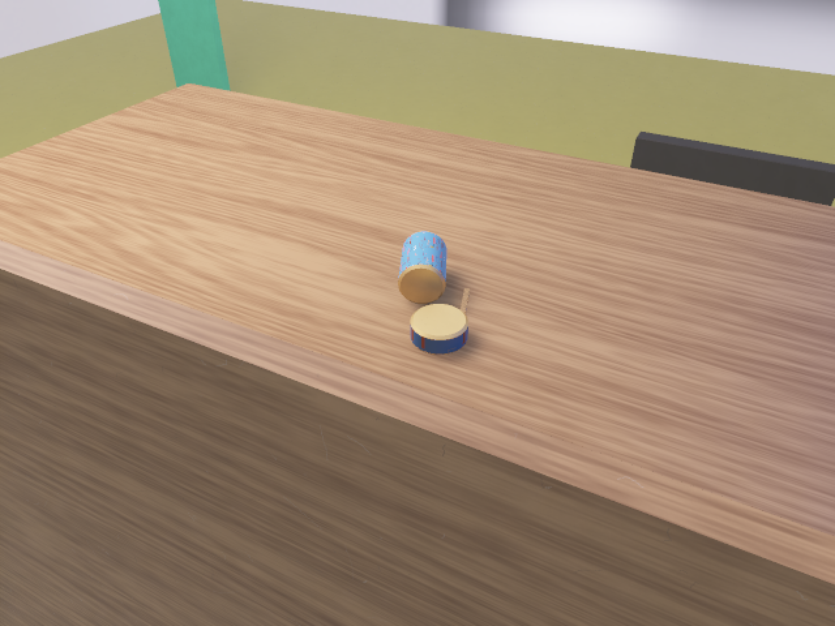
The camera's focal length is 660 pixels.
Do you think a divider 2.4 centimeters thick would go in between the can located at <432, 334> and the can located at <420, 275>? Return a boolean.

True

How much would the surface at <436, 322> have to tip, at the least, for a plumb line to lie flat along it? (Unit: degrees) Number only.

90

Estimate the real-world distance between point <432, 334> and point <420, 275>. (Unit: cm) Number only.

12.1

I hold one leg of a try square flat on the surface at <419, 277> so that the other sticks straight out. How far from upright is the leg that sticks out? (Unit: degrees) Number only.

90

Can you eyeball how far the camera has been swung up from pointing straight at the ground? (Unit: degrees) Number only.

53

